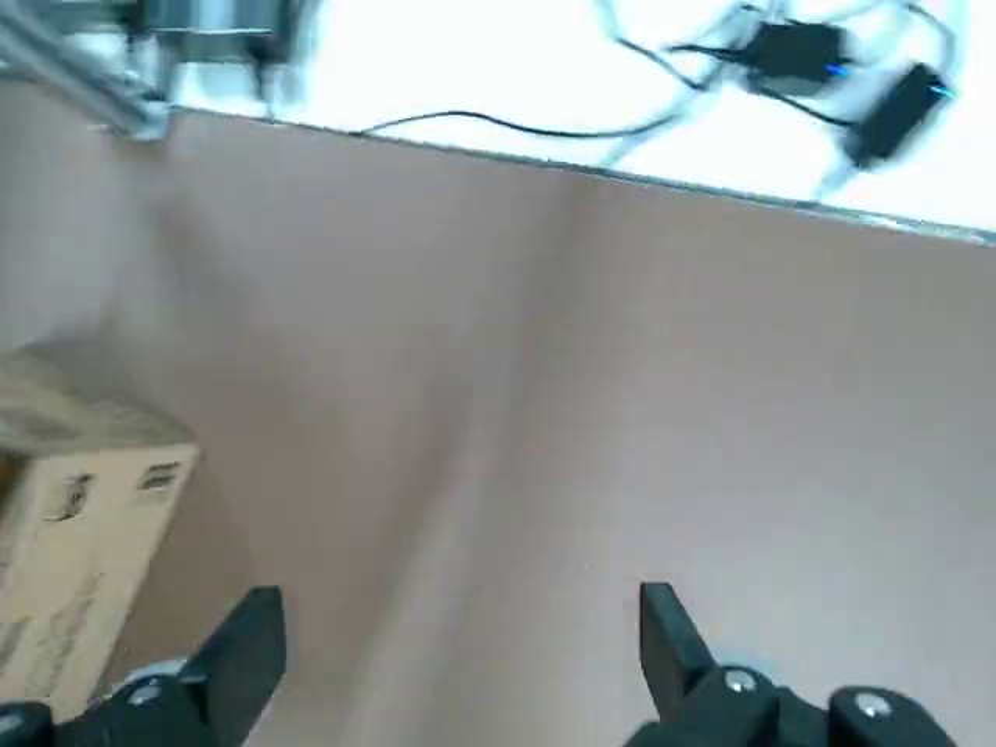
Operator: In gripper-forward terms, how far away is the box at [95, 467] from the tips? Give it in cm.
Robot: About 31.6cm.
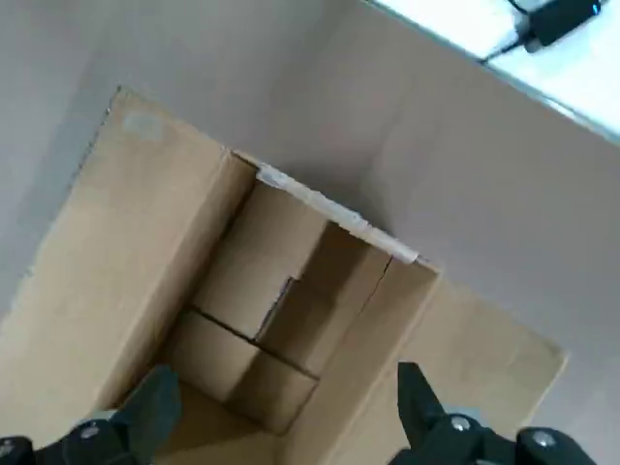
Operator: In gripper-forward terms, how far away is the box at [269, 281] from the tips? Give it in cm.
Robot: About 39.0cm.
